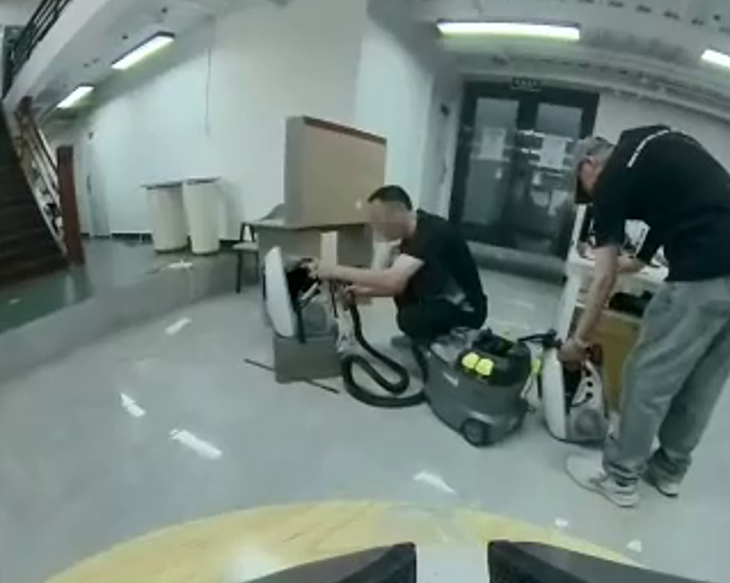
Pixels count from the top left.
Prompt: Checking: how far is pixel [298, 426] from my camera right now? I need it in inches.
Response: 57.6 in

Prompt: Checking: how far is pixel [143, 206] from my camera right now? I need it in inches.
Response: 186.8 in

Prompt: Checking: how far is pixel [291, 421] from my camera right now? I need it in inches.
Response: 58.9 in

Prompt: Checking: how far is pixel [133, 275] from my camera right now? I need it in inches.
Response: 114.8 in

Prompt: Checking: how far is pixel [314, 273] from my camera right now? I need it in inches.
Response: 68.7 in

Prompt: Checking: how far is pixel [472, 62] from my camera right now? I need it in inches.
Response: 163.2 in

